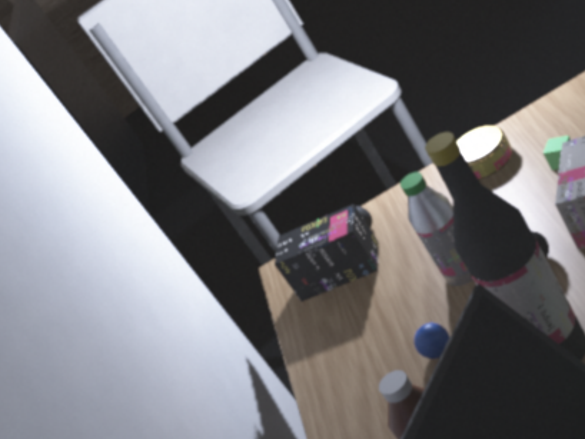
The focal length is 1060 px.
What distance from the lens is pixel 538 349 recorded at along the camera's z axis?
1.011m

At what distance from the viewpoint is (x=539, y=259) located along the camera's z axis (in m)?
1.057

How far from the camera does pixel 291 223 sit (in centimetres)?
298.6

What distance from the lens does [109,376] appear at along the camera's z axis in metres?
1.045

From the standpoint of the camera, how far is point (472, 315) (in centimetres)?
99.7

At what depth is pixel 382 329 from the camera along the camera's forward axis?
1342 mm

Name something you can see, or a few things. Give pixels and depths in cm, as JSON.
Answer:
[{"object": "ball", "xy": [431, 341], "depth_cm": 121.7}, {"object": "can", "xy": [485, 150], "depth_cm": 147.0}, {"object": "bottle", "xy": [504, 249], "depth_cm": 102.7}]

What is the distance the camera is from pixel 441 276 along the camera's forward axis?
1.362m
